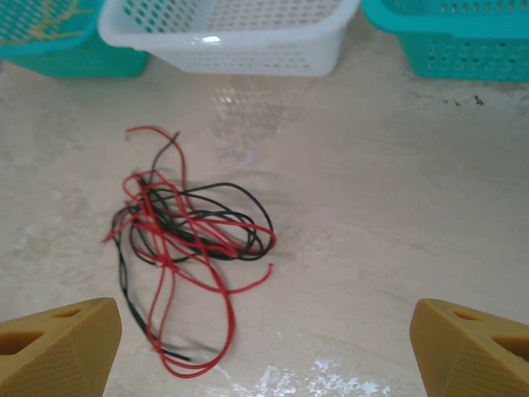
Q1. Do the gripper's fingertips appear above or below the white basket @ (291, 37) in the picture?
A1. below

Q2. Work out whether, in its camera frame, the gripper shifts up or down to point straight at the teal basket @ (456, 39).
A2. up

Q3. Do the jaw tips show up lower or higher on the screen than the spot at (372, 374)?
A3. higher

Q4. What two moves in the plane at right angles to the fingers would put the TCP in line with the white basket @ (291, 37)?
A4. right by 0.018 m, then up by 0.069 m

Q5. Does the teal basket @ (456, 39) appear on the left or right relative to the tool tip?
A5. right

